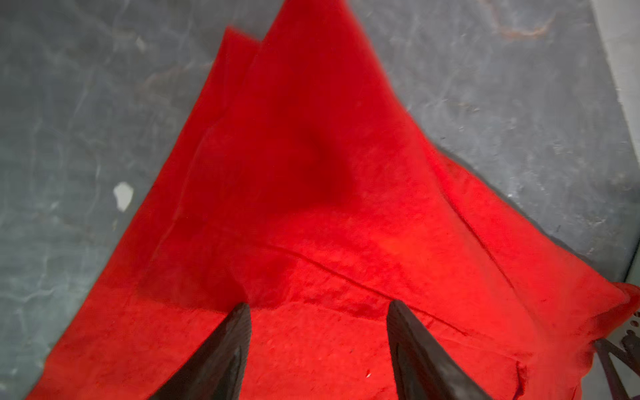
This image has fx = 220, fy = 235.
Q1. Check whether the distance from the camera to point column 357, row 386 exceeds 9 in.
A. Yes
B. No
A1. B

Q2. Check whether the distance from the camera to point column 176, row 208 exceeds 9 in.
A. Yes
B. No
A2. B

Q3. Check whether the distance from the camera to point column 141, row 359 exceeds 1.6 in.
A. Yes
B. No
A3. A

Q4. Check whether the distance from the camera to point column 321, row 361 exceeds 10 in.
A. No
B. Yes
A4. A

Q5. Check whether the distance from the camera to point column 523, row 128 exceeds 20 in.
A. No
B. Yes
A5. A

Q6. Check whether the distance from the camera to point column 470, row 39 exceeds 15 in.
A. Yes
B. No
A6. B

